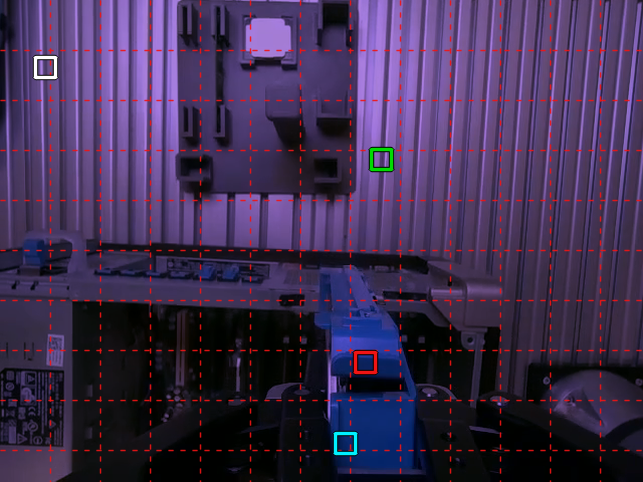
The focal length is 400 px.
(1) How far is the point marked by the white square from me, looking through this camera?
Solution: 45.5 cm.
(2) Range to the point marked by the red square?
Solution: 11.0 cm.
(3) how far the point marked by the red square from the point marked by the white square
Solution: 53.4 cm.
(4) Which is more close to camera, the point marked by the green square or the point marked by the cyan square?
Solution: The point marked by the cyan square.
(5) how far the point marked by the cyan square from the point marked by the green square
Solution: 40.8 cm.
